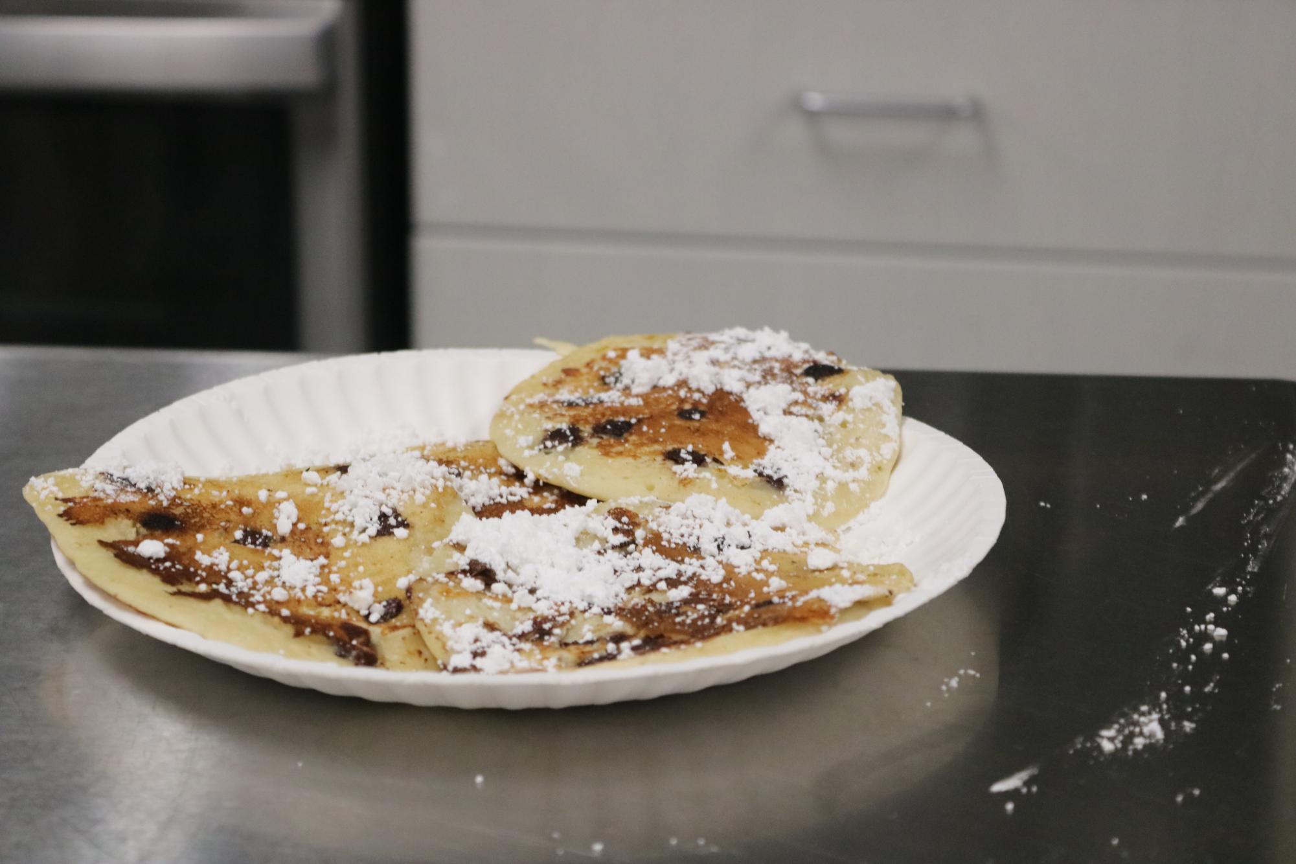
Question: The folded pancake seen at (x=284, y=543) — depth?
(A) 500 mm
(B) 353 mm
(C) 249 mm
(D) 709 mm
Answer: (A) 500 mm

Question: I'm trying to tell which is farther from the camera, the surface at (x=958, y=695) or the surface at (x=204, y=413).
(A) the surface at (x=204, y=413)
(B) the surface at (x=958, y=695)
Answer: (A) the surface at (x=204, y=413)

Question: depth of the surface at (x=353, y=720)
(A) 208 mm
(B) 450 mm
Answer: (B) 450 mm

